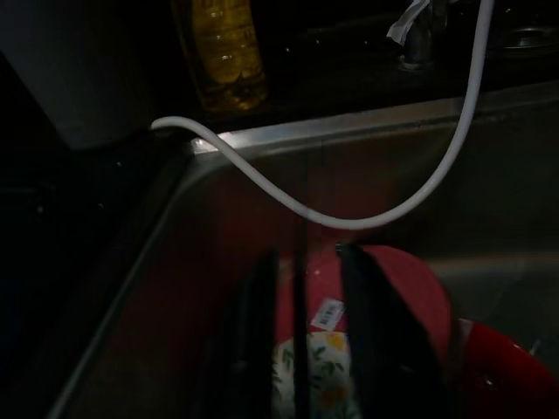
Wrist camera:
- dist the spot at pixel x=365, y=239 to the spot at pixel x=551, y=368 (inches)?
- 8.0 in
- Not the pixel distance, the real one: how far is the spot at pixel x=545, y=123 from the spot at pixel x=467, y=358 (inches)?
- 8.9 in
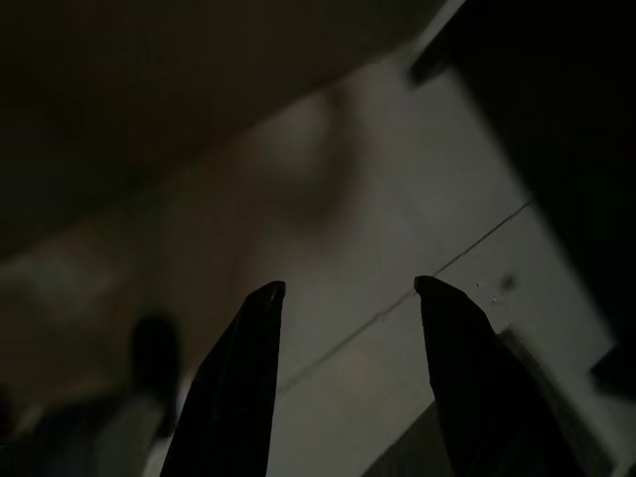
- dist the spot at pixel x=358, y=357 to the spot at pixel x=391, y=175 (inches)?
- 13.1 in
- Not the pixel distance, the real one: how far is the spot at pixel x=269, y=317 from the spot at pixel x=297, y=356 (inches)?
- 23.0 in
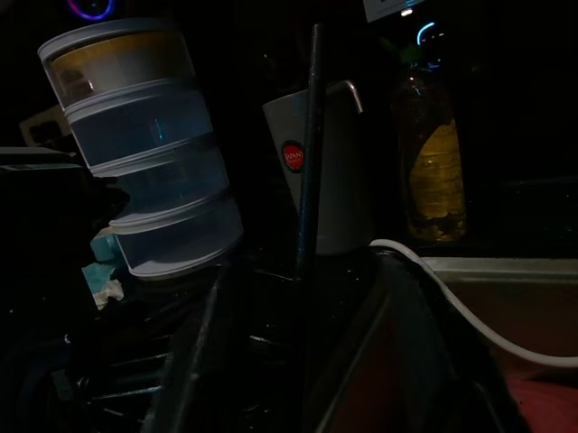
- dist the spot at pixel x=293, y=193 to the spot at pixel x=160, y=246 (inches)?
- 10.7 in
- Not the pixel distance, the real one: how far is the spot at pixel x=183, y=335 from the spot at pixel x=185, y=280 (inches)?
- 22.3 in
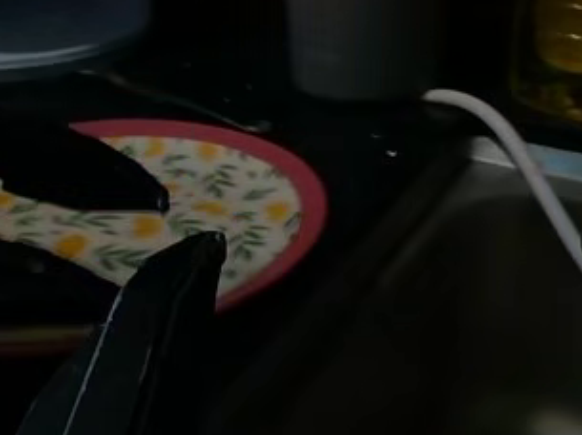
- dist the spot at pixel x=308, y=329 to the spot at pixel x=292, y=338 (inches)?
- 0.5 in
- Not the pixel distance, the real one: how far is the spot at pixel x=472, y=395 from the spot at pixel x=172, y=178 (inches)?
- 9.6 in
